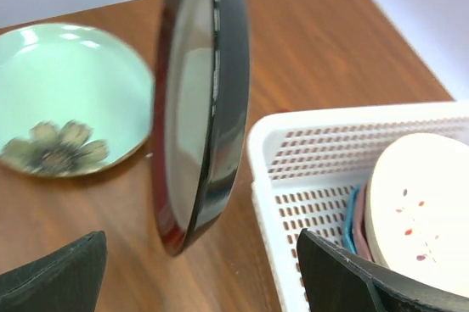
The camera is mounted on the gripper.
| the plate located at (56, 95) left/right from fingers | 16.2 centimeters left |
| the plate located at (56, 95) forward separation from the jaw tips along the gripper's axis | 24.1 centimeters |
